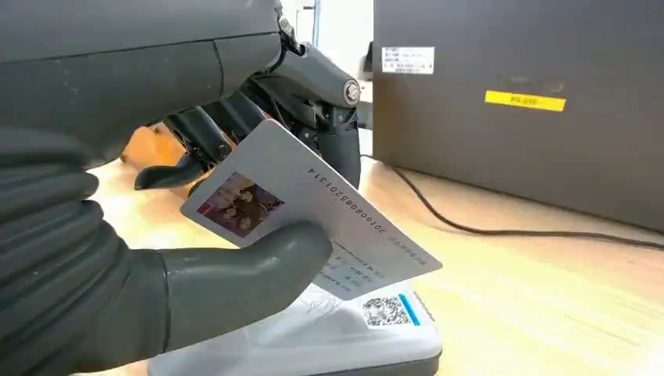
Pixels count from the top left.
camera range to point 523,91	31.4 cm
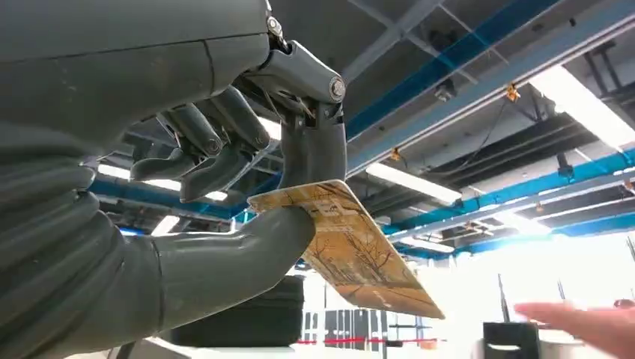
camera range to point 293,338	51.2 cm
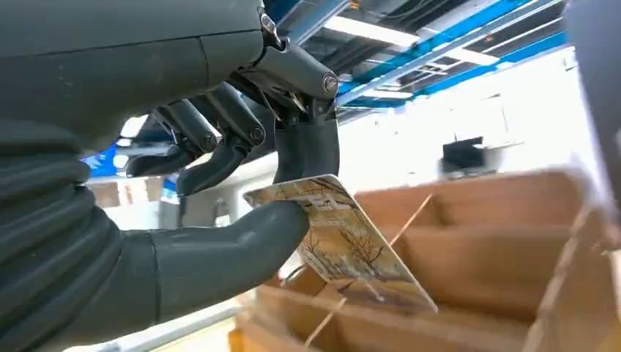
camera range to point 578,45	21.8 cm
